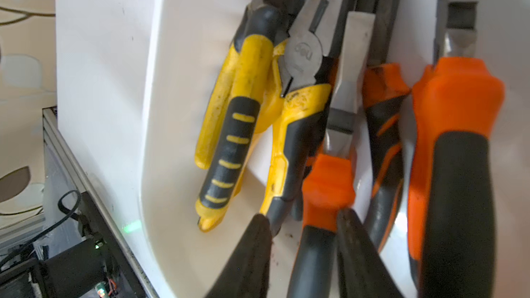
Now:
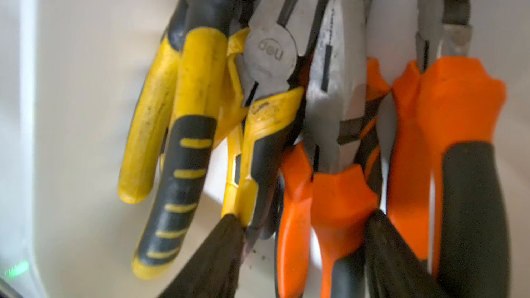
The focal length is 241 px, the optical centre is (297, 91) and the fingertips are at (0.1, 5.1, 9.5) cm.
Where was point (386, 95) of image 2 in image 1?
[406, 95]
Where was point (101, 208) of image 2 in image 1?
[183, 171]
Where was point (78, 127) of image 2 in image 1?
[173, 109]
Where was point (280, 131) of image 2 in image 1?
[307, 117]
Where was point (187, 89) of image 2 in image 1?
[240, 78]
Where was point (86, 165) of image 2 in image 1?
[176, 138]
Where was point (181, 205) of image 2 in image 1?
[229, 162]
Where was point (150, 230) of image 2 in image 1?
[209, 178]
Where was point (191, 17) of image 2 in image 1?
[248, 27]
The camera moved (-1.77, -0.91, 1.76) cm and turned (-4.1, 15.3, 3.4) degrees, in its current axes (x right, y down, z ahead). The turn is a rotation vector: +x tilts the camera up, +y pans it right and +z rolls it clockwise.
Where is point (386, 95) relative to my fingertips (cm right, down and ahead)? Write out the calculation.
Match in image 1: (406, 95)
Lens distortion: small
Corrected for the turn = (406, 95) rotated by (4.1, -15.3, -3.4) degrees = (335, 74)
Shift in x = 335 - 386 = -51 px
Pixels from centre = 335 - 297 = 38 px
Depth = (focal length × move right - pixels from centre × move ahead) / shift = (241 × (-1.77) - 38 × 1.76) / (-51) = (-426.57 - 66.88) / (-51) = -493.45 / (-51) = 9.7 cm
Right of the camera = (x - centre x) × depth / focal length = (386 - 297) × 9.7 / 241 = 3.6 cm
Down from the camera = (y - centre y) × depth / focal length = (95 - 91) × 9.7 / 241 = 0.2 cm
Offset = (right, down, depth) - fingertips = (3.6, 0.2, 9.7) - (0.1, 5.1, 9.5) = (3.5, -4.9, 0.2) cm
If I closed now, would that point be between the fingertips? no
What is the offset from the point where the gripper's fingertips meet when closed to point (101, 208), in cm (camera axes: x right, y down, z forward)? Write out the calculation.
Match in image 1: (183, 171)
Lens distortion: small
Corrected for the turn = (183, 171) rotated by (4.1, -15.3, -3.4) degrees = (101, 175)
Shift in y = 175 - 208 = -33 px
Pixels from centre = 175 - 91 = 84 px
Depth = (focal length × move down - pixels from centre × move ahead) / shift = (241 × (-0.91) - 84 × 1.76) / (-33) = (-219.31 - 147.84) / (-33) = -367.15 / (-33) = 11.1 cm
Right of the camera ≈ -9.1 cm
Down from the camera ≈ 5.1 cm
Offset = (right, down, depth) - fingertips = (-9.1, 5.1, 11.1) - (0.1, 5.1, 9.5) = (-9.2, 0.0, 1.6) cm
If I closed now, would that point be between the fingertips? no
